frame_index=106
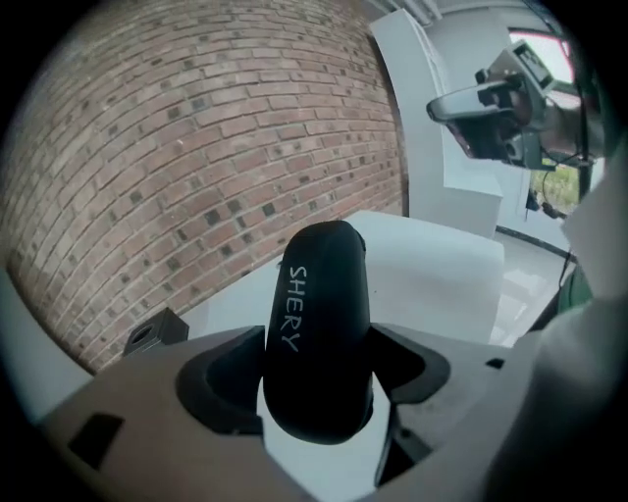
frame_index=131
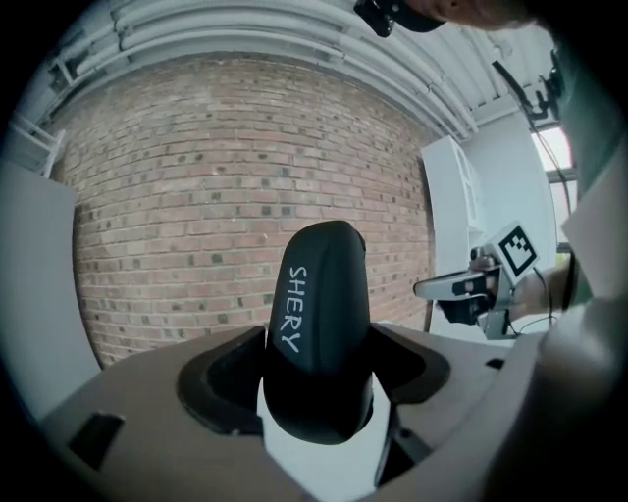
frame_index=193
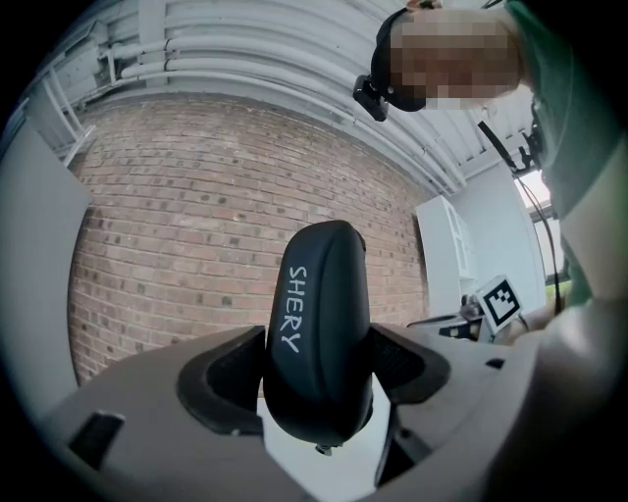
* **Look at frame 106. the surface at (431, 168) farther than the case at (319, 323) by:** 60.7 cm
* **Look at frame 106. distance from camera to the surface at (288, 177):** 50.5 cm
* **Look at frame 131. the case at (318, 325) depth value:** 8.8 cm
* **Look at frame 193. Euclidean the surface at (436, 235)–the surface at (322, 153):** 105.2 cm
